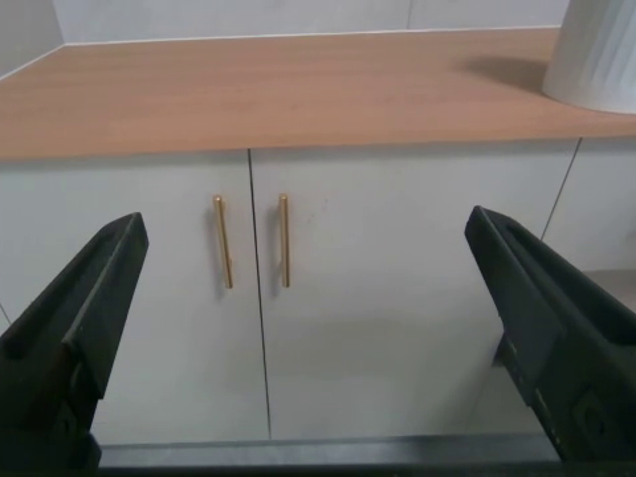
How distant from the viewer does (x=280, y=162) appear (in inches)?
20.63

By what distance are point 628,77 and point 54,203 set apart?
710 millimetres

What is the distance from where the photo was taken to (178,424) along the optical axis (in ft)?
2.781

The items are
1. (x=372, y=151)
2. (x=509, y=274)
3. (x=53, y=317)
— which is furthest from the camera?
(x=372, y=151)

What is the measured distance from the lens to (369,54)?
0.830 m

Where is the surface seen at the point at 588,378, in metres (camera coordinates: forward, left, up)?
(0.081, -0.049, -0.025)

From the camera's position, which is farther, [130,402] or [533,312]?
[130,402]

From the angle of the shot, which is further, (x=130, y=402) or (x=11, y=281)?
(x=130, y=402)

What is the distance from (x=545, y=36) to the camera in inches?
37.16

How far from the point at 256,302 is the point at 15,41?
0.632 meters

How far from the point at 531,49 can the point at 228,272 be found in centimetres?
70.7

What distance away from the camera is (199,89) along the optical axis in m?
0.647

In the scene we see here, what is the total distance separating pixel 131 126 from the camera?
51.8 centimetres

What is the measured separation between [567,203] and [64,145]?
646 mm

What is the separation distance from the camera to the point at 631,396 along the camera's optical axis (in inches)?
2.83

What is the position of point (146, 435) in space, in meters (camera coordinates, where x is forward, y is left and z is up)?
(0.861, 0.357, -0.411)

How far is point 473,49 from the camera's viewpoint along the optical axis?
2.820 ft

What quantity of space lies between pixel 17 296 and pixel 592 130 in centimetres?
81.0

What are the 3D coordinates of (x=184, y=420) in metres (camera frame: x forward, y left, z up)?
(0.840, 0.268, -0.367)

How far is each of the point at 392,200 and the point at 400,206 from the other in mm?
15

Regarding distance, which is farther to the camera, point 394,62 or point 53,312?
point 394,62

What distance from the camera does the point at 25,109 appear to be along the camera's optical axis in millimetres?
576

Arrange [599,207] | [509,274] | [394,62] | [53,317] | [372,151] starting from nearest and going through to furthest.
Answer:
[53,317]
[509,274]
[372,151]
[599,207]
[394,62]
